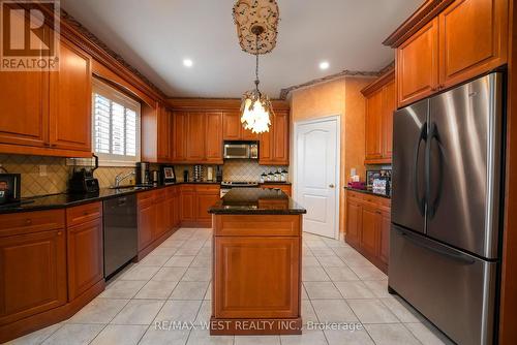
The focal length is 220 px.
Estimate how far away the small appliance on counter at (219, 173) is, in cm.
507.4
